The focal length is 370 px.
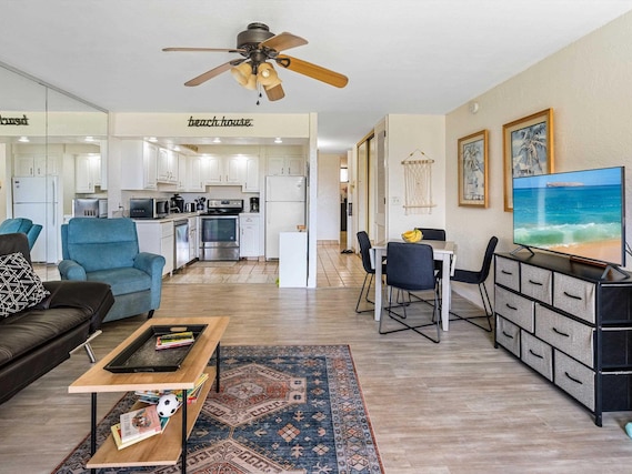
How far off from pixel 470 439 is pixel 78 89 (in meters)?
5.03

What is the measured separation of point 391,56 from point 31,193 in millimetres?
3821

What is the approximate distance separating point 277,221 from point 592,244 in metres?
5.56

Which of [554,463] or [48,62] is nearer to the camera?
[554,463]

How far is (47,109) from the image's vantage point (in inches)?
165

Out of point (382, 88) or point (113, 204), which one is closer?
point (382, 88)

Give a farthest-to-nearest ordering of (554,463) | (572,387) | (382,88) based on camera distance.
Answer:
(382,88) > (572,387) > (554,463)

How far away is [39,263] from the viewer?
12.5 feet

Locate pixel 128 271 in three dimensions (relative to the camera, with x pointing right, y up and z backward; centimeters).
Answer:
(-193, -35, -384)

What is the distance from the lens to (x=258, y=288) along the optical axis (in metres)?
5.30

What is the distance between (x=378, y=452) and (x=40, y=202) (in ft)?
13.7

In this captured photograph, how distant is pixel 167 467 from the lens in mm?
1725

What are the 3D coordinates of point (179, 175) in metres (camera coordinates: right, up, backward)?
(-2.69, 1.20, -7.37)

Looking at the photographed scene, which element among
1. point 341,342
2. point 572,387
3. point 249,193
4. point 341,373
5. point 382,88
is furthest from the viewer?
point 249,193

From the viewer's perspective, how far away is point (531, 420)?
6.86 ft

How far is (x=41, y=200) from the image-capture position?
13.2ft

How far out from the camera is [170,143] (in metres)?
6.33

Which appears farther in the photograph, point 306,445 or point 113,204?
point 113,204

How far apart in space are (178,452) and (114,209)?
4885mm

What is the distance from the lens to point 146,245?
5.66 meters

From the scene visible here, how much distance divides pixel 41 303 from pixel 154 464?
179cm

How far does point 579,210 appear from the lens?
7.79 ft

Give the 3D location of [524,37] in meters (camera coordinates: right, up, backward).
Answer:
(1.59, 1.53, -2.84)
